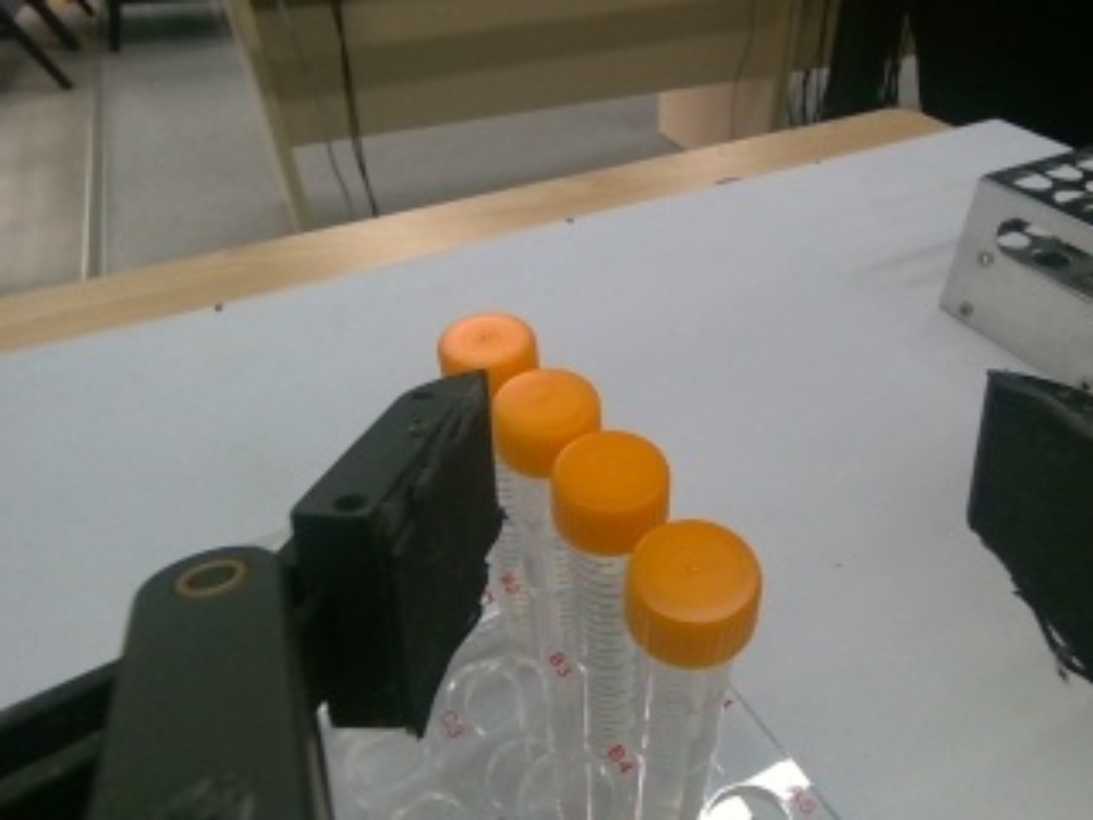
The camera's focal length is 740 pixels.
To grasp the orange cap located at (691, 589), what opening width is needed?
Answer: Approx. 2.0 cm
Tell me how far into the scene the orange cap located at (691, 589) sits, measured from the camera.
Answer: Approx. 11.0 cm
